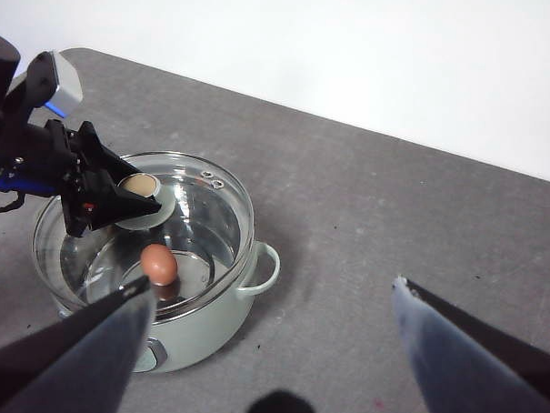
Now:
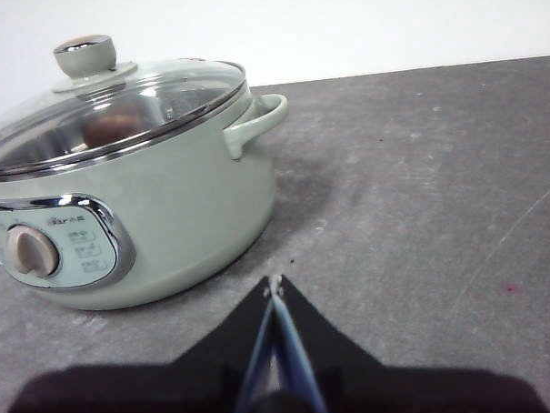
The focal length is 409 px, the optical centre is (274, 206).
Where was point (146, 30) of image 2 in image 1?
[147, 10]
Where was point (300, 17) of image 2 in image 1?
[297, 59]
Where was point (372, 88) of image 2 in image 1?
[341, 148]
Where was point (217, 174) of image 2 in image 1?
[227, 312]
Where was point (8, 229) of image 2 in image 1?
hidden
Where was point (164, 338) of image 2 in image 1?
[173, 397]
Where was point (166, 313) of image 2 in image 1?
[174, 375]
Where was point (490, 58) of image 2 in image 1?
[436, 146]
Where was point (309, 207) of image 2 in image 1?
[275, 292]
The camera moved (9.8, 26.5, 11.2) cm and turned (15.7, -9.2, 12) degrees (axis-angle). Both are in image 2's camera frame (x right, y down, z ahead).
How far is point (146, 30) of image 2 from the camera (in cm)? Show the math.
Same point in image 1: (147, 10)
Lens distortion: small
With the camera's turn undone = (147, 10) rotated by (-15.7, 9.2, -12) degrees = (201, 159)
Shift in y = 159 - 30 = 129 px
Pixels from centre = 159 - 206 = -47 px
Depth = (focal length * move down - pixels from centre * move ahead) / shift = (409 * 26.5 - (-47) * 11.2) / 129 = (10838.5 - (-526.4)) / 129 = 11364.9 / 129 = 88.1 cm
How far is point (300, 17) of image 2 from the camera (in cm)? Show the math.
Same point in image 1: (297, 59)
Lens distortion: small
With the camera's turn undone = (297, 59) rotated by (-15.7, 9.2, -12) degrees = (342, 167)
Shift in y = 167 - 17 = 150 px
Pixels from centre = 167 - 206 = -39 px
Depth = (focal length * move down - pixels from centre * move ahead) / shift = (409 * 26.5 - (-39) * 11.2) / 150 = (10838.5 - (-436.8)) / 150 = 11275.3 / 150 = 75.2 cm
